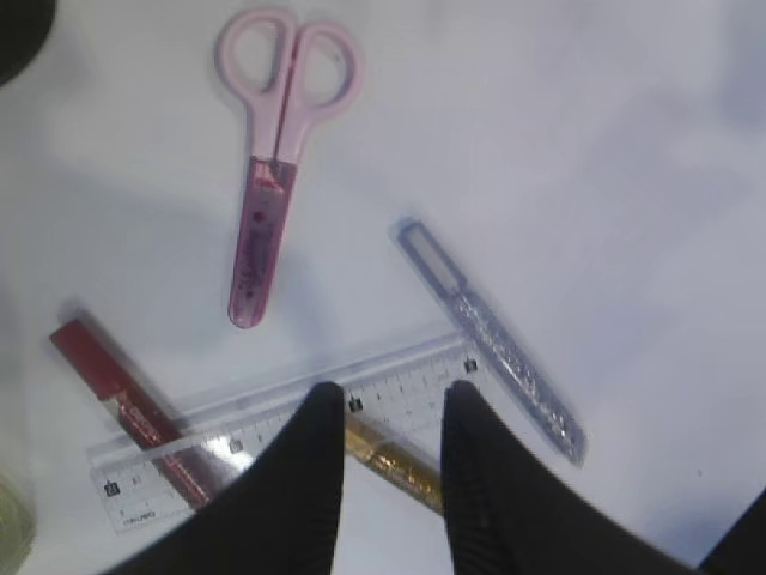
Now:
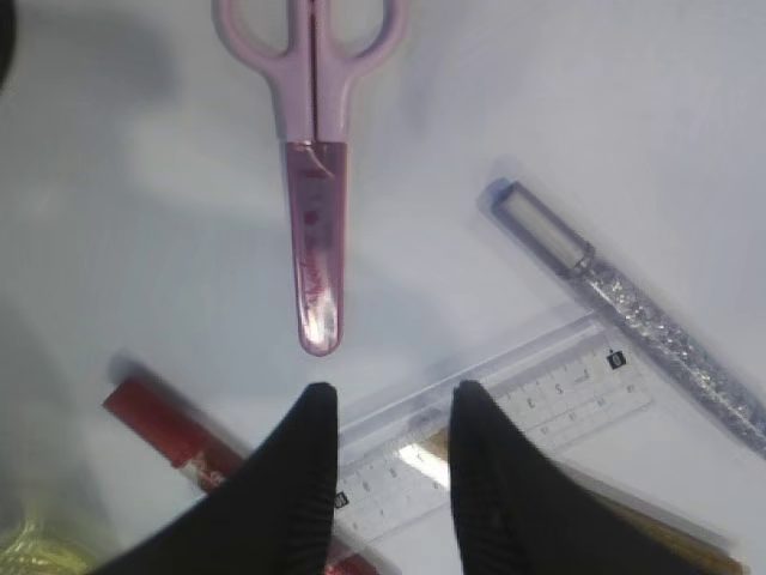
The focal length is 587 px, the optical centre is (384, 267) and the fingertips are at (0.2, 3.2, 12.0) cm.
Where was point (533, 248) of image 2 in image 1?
[423, 272]
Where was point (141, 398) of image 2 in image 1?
[84, 336]
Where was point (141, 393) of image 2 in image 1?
[84, 333]
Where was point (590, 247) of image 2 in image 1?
[464, 278]
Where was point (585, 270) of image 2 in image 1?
[458, 294]
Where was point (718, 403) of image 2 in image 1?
[540, 411]
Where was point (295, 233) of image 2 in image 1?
[242, 226]
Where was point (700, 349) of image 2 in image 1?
[531, 368]
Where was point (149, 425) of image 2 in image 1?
[84, 362]
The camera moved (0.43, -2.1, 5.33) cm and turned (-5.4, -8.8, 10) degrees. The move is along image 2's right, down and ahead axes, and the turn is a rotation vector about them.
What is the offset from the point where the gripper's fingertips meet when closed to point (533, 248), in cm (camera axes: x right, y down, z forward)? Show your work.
In image 1: (423, 272)
Lens distortion: small
With the camera's turn undone = (423, 272) rotated by (5.4, 8.8, -10) degrees = (511, 201)
Parallax in y = 201 − 248 = -47 px
Pixels from centre = 201 − 267 = -66 px
Depth = (focal length × move down − pixels from centre × move ahead) ÷ parallax = (587 × (-2.1) − (-66) × 5.33) ÷ (-47) = (-1232.7 − (-351.78)) ÷ (-47) = -880.92 ÷ (-47) = 18.7 cm
Right of the camera = (x − centre x) × depth ÷ focal length = (533 − 384) × 18.7 ÷ 587 = 4.7 cm
Down from the camera = (y − centre y) × depth ÷ focal length = (248 − 267) × 18.7 ÷ 587 = -0.6 cm
Offset = (right, down, depth) − fingertips = (4.7, -0.6, 18.7) − (0.2, 3.2, 12.0) = (4.5, -3.8, 6.7) cm
Between the fingers? no
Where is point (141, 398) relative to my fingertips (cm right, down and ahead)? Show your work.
In image 1: (84, 336)
Lens distortion: small
With the camera's turn undone = (84, 336) rotated by (5.4, 8.8, -10) degrees = (203, 318)
Parallax in y = 318 − 398 = -80 px
Pixels from centre = 318 − 267 = 51 px
Depth = (focal length × move down − pixels from centre × move ahead) ÷ parallax = (587 × (-2.1) − 51 × 5.33) ÷ (-80) = (-1232.7 − 271.83) ÷ (-80) = -1504.53 ÷ (-80) = 18.8 cm
Right of the camera = (x − centre x) × depth ÷ focal length = (141 − 384) × 18.8 ÷ 587 = -7.8 cm
Down from the camera = (y − centre y) × depth ÷ focal length = (398 − 267) × 18.8 ÷ 587 = 4.2 cm
Offset = (right, down, depth) − fingertips = (-7.8, 4.2, 18.8) − (0.2, 3.2, 12.0) = (-8.0, 1.0, 6.8) cm
Between the fingers? no
